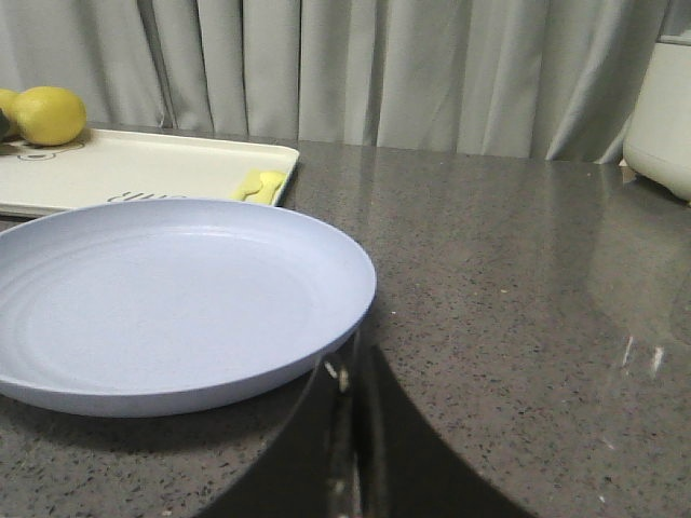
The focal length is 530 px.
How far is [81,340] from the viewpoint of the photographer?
0.277 m

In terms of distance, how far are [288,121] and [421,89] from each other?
0.189 m

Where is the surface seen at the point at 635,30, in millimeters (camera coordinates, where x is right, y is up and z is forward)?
(365, 268, 667)

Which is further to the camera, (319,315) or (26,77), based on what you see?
(26,77)

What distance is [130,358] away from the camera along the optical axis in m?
0.266

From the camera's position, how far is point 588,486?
0.214 m

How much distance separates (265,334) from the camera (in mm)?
293

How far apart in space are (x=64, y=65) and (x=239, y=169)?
344 mm

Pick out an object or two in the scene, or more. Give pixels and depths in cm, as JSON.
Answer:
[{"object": "white appliance", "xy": [661, 119], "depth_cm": 58.5}]

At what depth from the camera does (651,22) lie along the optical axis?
2.167 ft

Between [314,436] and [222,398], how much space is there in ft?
0.467

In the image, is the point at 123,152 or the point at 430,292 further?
the point at 123,152

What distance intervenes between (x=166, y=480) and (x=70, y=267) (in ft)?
0.623

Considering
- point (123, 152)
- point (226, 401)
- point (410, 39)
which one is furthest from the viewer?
point (410, 39)

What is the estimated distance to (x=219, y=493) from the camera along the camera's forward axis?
7.79 inches

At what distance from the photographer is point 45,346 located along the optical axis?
0.270 metres

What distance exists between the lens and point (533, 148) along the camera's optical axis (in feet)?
2.455

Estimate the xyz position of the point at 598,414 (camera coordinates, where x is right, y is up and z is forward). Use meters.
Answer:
(0.122, -0.080, 0.255)
